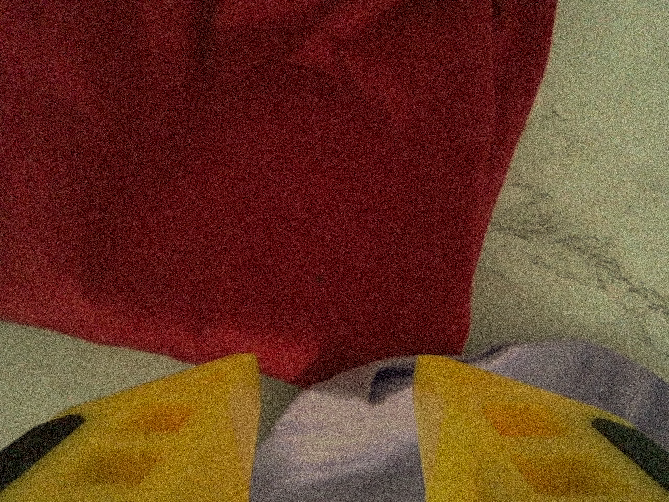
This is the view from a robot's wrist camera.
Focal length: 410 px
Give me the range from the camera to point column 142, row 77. 116 mm
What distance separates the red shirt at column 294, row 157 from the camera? 125 mm
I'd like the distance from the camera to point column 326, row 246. 120 mm
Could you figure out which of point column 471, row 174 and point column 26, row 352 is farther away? point column 26, row 352
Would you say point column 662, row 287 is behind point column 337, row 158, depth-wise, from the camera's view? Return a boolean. true
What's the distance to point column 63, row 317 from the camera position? 111 mm
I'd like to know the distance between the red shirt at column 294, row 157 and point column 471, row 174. 53 mm
